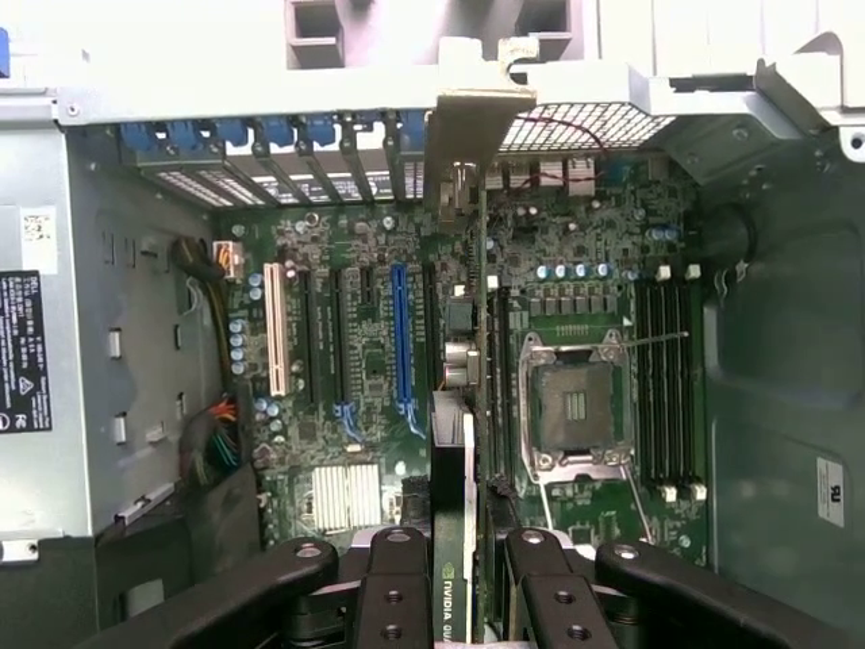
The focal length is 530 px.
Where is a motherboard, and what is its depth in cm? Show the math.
Location: (353, 310)
Edge pixels: (232, 375), (701, 357)
Size in pixels = √((701 - 232)² + (375 - 357)²) = 469 px
Real size ≈ 31.8 cm
Depth = focal length × real size / size in pixels = 530 × 31.8 / 469 = 35.9 cm
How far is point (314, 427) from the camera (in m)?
0.36
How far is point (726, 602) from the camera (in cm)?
8.3
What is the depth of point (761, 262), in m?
0.30
